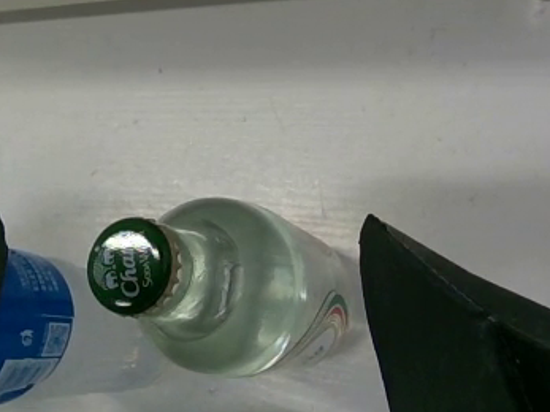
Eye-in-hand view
Query: Tell me the distance between the camera and the green cap. (Unit: inches)
Result: ~6.6 inches
Query: How far does pixel (167,59) lie from the point of view of this shot? (Unit: inches)
Result: ~15.0 inches
Query: Which is more close to camera, pixel (352,164) or pixel (73,30)?
Result: pixel (352,164)
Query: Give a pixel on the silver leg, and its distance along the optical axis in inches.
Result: I can't see the silver leg here.
